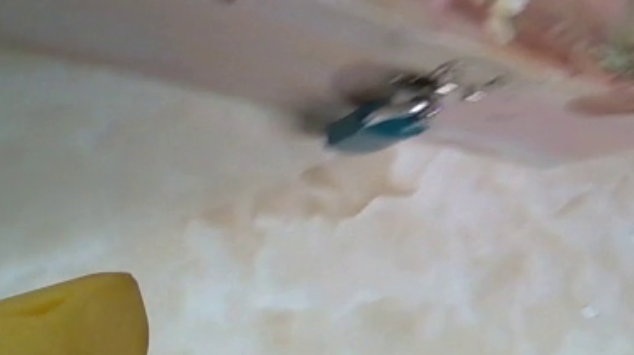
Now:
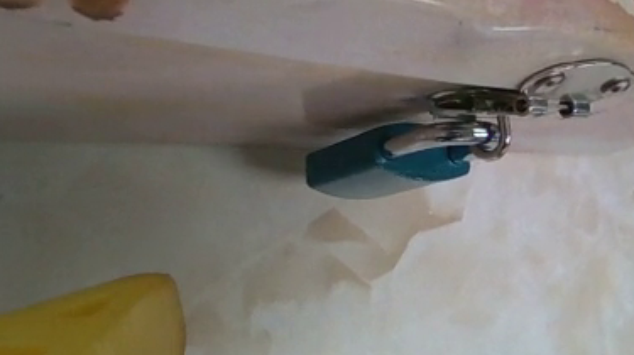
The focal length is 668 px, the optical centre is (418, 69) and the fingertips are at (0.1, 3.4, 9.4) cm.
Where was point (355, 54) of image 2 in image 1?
[333, 43]
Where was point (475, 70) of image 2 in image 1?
[404, 59]
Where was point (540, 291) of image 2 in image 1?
[466, 261]
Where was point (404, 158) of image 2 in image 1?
[374, 126]
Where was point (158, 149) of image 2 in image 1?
[224, 97]
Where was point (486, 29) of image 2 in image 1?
[407, 35]
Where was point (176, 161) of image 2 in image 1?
[232, 108]
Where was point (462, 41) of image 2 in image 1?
[394, 41]
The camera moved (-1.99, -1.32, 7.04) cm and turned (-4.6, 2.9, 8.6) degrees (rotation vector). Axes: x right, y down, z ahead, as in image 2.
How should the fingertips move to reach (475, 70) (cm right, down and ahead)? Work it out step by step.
Same point in image 1: (404, 59)
Lens distortion: small
Without the rotation = (404, 59) rotated by (4.6, -2.9, -8.6) degrees = (365, 10)
Parallax in x = 365 - 475 = -110 px
Pixels from centre = 365 - 418 = -53 px
Depth = (focal length * move right - pixels from centre * move ahead) / parallax = (668 * (-1.99) - (-53) * 7.04) / (-110) = (-1329.32 - (-373.12)) / (-110) = -956.2 / (-110) = 8.7 cm
Right of the camera = (x - centre x) * depth / focal length = (475 - 418) * 8.7 / 668 = 0.7 cm
Down from the camera = (y - centre y) * depth / focal length = (70 - 69) * 8.7 / 668 = 0.0 cm
From the fingertips = (right, down, depth) - fingertips = (0.7, 0.0, 8.7) - (0.1, 3.4, 9.4) = (0.6, -3.4, -0.7) cm
Between the fingers? no
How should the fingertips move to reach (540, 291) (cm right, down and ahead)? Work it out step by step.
Same point in image 1: (466, 261)
Lens distortion: small
Without the rotation = (466, 261) rotated by (4.6, -2.9, -8.6) degrees = (455, 197)
Parallax in y = 197 - 291 = -94 px
Pixels from centre = 197 - 69 = 128 px
Depth = (focal length * move down - pixels from centre * move ahead) / parallax = (668 * (-1.32) - 128 * 7.04) / (-94) = (-881.76 - 901.12) / (-94) = -1782.88 / (-94) = 19.0 cm
Right of the camera = (x - centre x) * depth / focal length = (540 - 418) * 19.0 / 668 = 3.5 cm
Down from the camera = (y - centre y) * depth / focal length = (291 - 69) * 19.0 / 668 = 6.3 cm
From the fingertips = (right, down, depth) - fingertips = (3.5, 6.3, 19.0) - (0.1, 3.4, 9.4) = (3.4, 2.9, 9.6) cm
Between the fingers? no
